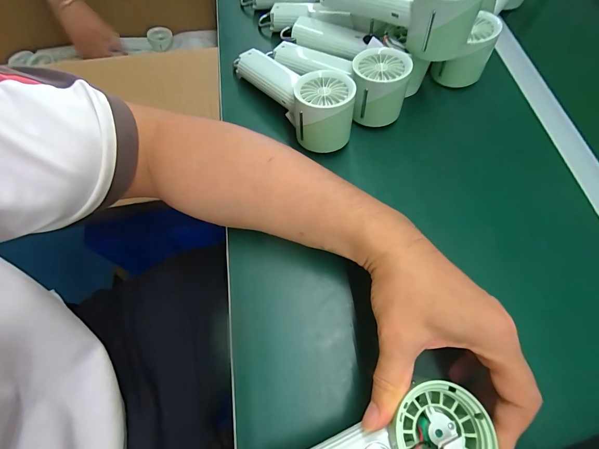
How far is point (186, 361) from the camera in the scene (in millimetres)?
396

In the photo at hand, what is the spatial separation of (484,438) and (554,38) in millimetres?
1167

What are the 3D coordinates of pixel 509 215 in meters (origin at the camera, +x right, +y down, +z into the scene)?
(0.266, -0.011, 0.369)

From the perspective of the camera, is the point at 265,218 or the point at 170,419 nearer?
the point at 265,218

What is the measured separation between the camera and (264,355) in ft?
0.842

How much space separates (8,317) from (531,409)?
0.355 metres

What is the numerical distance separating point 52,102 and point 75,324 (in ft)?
0.601

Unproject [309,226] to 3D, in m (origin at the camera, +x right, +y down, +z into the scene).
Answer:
(0.008, 0.001, 0.234)

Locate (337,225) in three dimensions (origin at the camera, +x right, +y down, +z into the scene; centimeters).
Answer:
(2.9, 0.1, 22.3)

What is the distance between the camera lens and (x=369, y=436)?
0.638 ft

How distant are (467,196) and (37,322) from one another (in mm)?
468

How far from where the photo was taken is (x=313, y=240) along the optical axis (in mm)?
246

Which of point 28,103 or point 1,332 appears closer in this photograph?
point 28,103

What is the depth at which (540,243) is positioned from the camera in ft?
1.163

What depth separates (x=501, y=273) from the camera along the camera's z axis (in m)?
0.373

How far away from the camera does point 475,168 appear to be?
0.374 meters

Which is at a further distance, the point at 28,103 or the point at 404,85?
the point at 404,85

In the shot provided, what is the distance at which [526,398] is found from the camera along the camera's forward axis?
17.4 cm

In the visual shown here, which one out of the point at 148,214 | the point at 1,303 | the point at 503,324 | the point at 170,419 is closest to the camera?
the point at 503,324

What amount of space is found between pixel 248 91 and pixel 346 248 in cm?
28.1

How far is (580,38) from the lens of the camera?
853 millimetres

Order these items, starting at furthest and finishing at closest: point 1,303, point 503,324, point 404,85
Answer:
point 404,85
point 1,303
point 503,324
